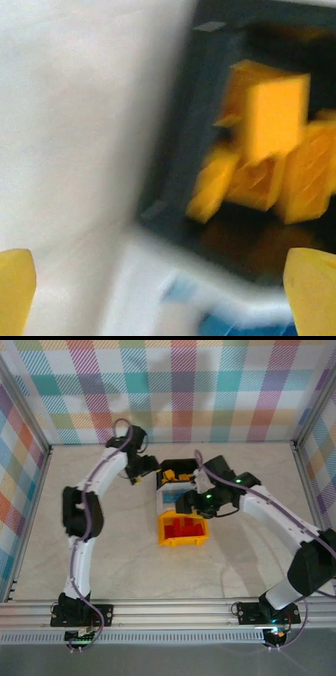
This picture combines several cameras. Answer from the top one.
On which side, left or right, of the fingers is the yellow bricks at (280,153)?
Right
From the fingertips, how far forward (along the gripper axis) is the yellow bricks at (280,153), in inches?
3.4 in
